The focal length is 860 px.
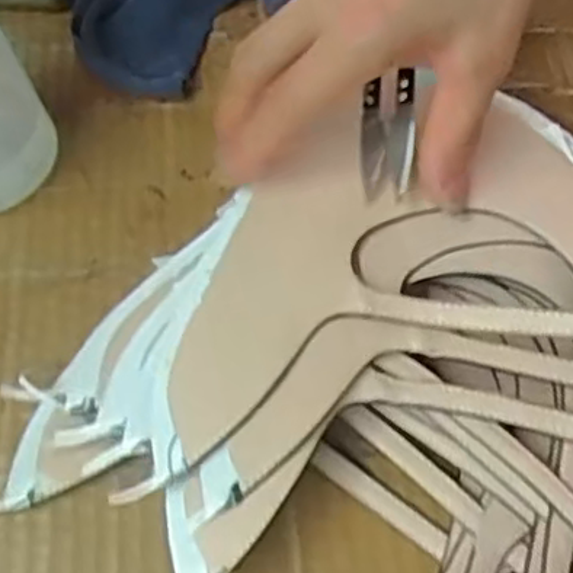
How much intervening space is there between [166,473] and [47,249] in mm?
123

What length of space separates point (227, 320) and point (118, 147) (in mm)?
94

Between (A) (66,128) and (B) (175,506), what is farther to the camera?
(A) (66,128)

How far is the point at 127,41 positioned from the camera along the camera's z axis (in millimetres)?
385

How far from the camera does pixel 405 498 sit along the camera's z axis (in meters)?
0.302

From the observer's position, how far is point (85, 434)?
0.997 ft

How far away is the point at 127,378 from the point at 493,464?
129 millimetres

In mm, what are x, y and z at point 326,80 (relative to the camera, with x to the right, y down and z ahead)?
(14, -70, 286)

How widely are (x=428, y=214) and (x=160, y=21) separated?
16.3 centimetres

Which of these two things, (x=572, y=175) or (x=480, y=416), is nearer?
(x=480, y=416)

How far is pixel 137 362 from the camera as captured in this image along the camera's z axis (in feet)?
1.022

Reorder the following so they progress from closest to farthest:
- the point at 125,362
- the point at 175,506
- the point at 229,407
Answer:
the point at 175,506
the point at 125,362
the point at 229,407

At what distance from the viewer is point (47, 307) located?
343mm

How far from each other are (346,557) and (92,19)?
0.835 feet

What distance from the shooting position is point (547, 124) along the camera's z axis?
0.346 meters

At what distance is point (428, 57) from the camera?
288mm

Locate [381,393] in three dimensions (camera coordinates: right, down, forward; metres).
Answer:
(0.032, 0.036, 0.293)

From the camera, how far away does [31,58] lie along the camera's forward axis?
403mm

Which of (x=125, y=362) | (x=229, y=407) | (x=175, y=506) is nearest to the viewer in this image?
(x=175, y=506)

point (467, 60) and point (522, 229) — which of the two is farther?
point (522, 229)

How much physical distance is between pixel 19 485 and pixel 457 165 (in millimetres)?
192

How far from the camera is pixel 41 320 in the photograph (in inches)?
13.44

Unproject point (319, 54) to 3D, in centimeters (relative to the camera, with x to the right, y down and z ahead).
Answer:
(1.1, -7.9, 28.5)
